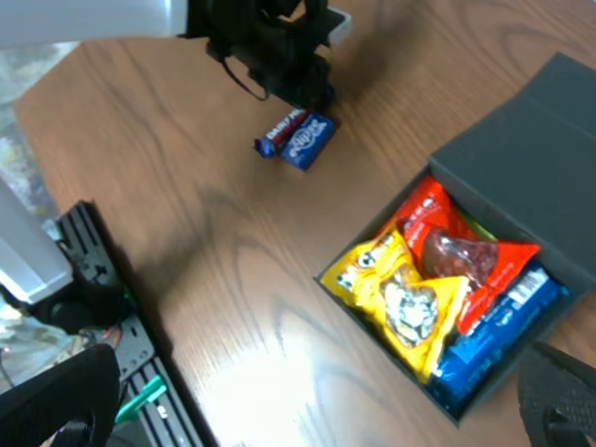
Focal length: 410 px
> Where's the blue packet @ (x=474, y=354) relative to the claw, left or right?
Right!
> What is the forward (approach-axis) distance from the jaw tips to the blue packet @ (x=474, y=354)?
Approx. 24.0 cm.
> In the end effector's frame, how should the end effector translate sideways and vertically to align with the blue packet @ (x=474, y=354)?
Right: 15.7 cm; down: 20.9 cm.
